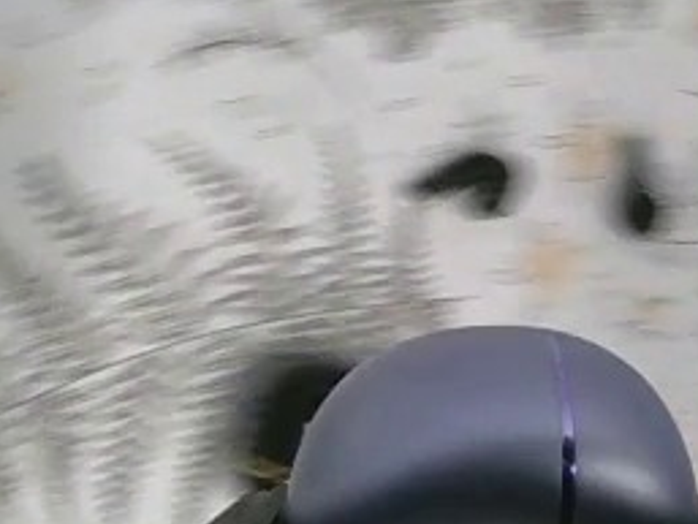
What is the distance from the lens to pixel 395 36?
30.9 centimetres

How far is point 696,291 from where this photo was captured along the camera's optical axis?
0.36 meters

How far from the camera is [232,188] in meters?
0.30

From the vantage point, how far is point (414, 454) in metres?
0.12

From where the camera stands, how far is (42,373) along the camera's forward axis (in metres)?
0.28

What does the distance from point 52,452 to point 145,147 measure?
7.5cm

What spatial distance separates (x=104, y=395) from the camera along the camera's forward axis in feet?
0.95

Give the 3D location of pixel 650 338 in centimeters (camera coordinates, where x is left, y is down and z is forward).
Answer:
(-9.5, 2.4, 35.9)

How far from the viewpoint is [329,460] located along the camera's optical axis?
0.405 ft

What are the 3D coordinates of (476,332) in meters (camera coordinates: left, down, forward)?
(-0.014, 0.008, 0.127)

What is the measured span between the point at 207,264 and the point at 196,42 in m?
0.05

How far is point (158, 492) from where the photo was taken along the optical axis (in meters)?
0.30

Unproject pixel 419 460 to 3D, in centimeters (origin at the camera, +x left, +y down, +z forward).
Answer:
(-0.7, 2.0, 11.6)

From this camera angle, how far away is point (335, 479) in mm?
122
